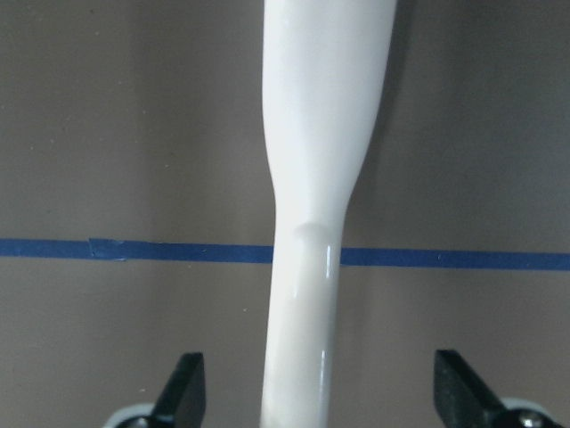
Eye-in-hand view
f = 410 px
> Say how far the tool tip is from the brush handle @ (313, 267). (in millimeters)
47 mm
